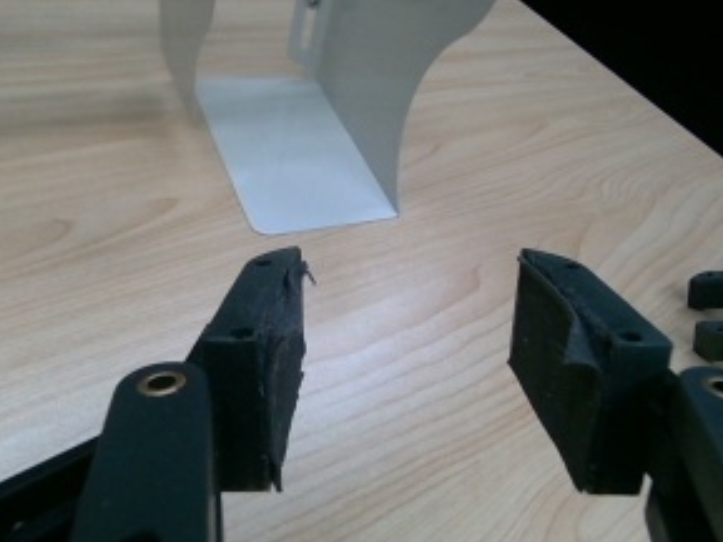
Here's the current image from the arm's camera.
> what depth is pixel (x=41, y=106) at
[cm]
28.9
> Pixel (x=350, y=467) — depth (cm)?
21.0
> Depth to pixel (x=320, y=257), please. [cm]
27.5
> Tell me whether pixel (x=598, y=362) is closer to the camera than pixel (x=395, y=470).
yep
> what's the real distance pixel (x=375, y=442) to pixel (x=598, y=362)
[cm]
15.8
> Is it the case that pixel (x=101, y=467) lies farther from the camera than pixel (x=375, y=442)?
nope
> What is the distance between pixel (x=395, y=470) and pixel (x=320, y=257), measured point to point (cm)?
11.0
